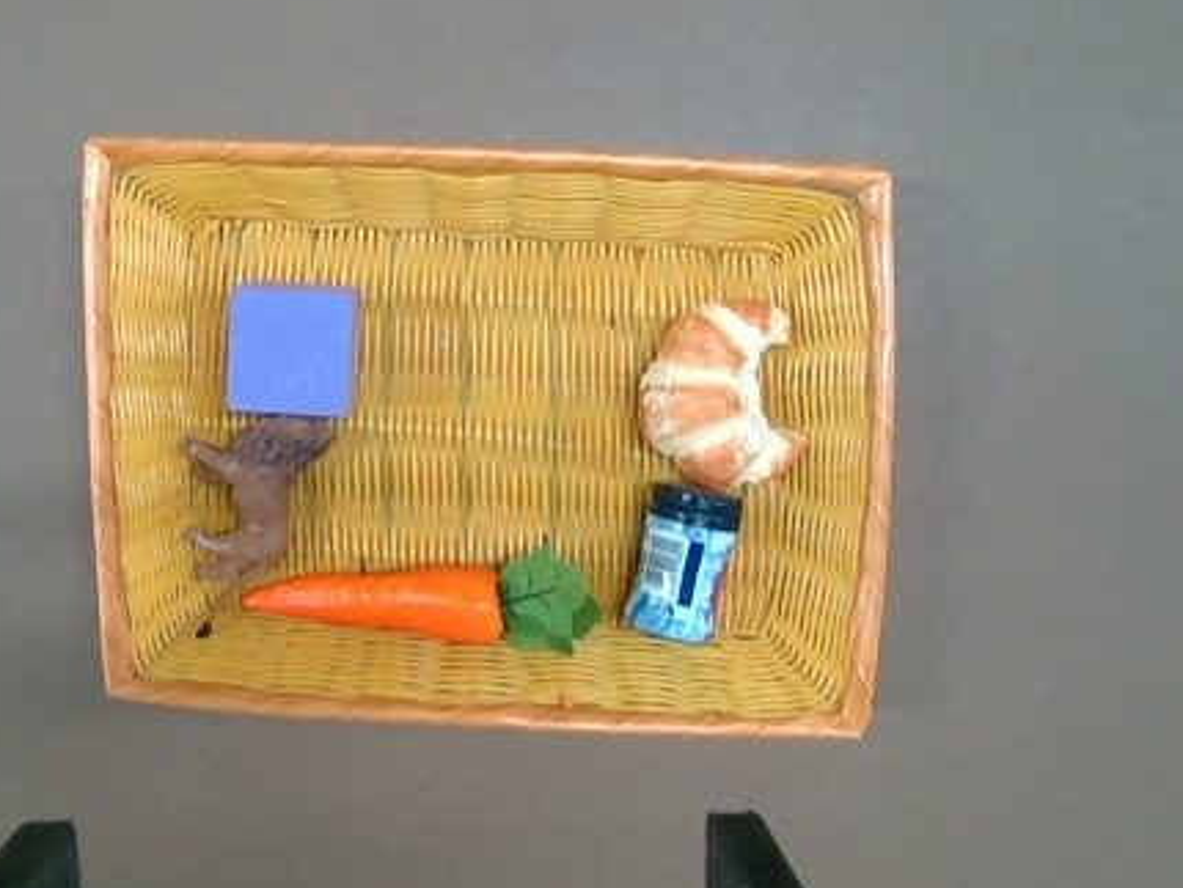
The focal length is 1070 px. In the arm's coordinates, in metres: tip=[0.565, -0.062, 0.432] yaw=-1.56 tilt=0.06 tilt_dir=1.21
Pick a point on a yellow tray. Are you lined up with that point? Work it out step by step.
Yellow tray: pixel (491, 210)
Spot straight below the gripper: (481, 477)
Gap right in the picture ~ 0.008 m
Gap up in the picture ~ 0.142 m
Picture right, in the arm's axes = (cos(yaw), sin(yaw)) = (cos(-1.56), sin(-1.56)) = (0.011, -1.000)
Picture up, in the arm's axes = (-sin(yaw), cos(yaw)) = (1.000, 0.011)
Move = gap right * picture right + gap up * picture up = 0.008 * (0.011, -1.000) + 0.142 * (1.000, 0.011) = (0.142, -0.006) m
New position = tip + move = (0.565, -0.062) + (0.142, -0.006) = (0.707, -0.068) m
Length of the move = sqrt(0.142**2 + (-0.006)**2) = 0.142 m
Lined up (within 0.02 m)? 0.142 >= 0.02, so no
